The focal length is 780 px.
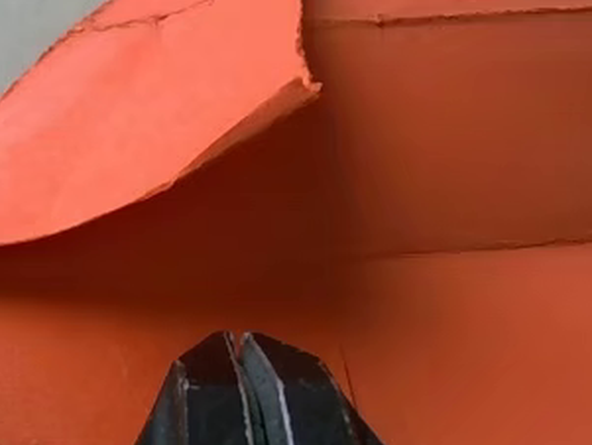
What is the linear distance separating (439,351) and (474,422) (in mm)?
11

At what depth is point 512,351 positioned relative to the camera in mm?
111

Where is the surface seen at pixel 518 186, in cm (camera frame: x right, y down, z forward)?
(3.3, -0.5, 12.5)

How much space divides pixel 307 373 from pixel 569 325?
4.9 centimetres

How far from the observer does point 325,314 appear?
108mm

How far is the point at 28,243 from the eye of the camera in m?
0.098

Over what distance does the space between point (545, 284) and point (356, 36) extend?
4.7 centimetres

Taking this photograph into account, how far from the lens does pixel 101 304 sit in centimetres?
10.1

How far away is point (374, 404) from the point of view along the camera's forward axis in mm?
102

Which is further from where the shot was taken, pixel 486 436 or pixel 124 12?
pixel 124 12

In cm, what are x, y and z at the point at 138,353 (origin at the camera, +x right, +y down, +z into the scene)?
(-2.1, 1.7, 9.9)

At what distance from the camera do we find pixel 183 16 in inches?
4.92

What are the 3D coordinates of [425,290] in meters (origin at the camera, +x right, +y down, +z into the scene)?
(0.018, 0.010, 0.115)

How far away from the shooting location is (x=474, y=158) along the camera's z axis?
0.406ft

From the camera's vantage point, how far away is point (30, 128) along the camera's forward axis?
0.112m

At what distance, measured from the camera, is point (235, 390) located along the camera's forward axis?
7.6 centimetres
